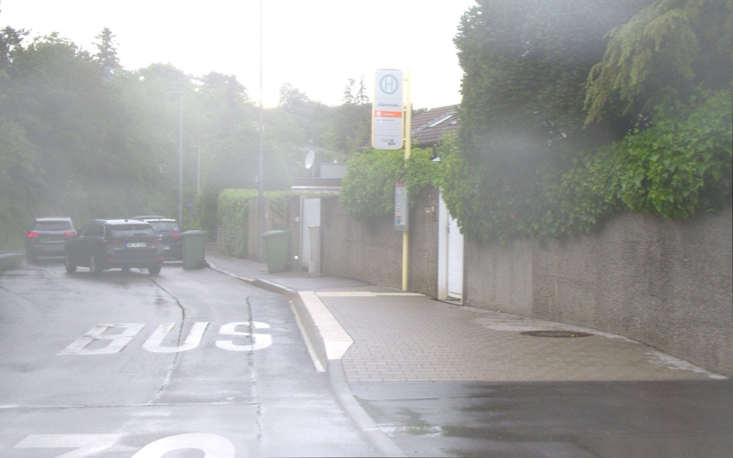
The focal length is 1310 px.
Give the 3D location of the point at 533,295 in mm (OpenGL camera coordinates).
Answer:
(2127, -888, -16428)

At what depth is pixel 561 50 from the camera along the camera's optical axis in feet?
44.5

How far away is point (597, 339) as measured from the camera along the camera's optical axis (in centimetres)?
1341

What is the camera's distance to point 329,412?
9771 mm

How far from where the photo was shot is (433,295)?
67.5 feet

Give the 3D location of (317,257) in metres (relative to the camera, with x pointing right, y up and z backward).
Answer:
(-1.17, -0.84, -32.86)

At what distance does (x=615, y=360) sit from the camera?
39.7ft

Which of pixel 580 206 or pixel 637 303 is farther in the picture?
pixel 580 206

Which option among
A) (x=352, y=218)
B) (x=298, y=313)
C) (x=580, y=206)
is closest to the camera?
(x=580, y=206)

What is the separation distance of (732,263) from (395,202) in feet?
38.6

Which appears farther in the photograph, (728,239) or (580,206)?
(580,206)

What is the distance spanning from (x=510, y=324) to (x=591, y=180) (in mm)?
2019

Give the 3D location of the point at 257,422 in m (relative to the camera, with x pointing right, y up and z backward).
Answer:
(-0.76, -1.40, -9.30)

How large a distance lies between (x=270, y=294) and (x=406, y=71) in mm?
5138

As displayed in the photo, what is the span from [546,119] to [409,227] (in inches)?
298

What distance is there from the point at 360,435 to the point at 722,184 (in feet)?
14.1

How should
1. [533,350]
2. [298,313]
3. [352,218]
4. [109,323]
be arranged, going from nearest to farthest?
[533,350]
[109,323]
[298,313]
[352,218]

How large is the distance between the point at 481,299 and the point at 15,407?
9544 mm

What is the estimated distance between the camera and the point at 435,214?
69.1 ft

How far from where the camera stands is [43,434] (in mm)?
8837

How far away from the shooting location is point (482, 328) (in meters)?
14.6

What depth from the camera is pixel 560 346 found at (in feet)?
42.1

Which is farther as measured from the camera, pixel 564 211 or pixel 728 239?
pixel 564 211
